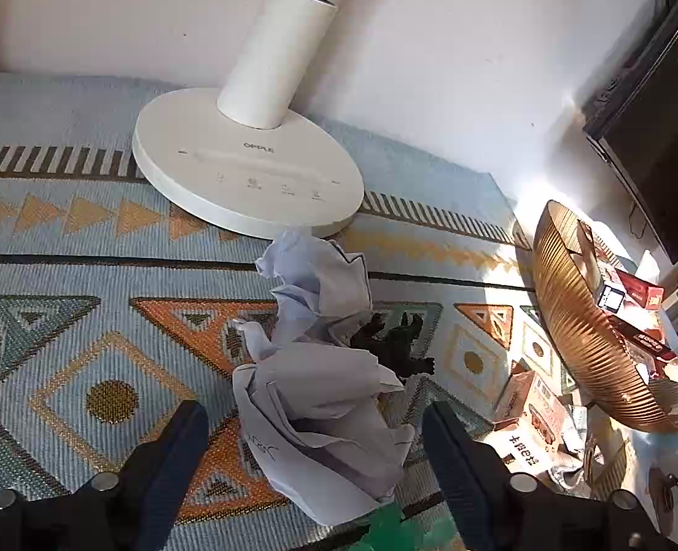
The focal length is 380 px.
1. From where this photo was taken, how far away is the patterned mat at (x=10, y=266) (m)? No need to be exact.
0.11 metres.
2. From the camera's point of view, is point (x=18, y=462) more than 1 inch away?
Yes
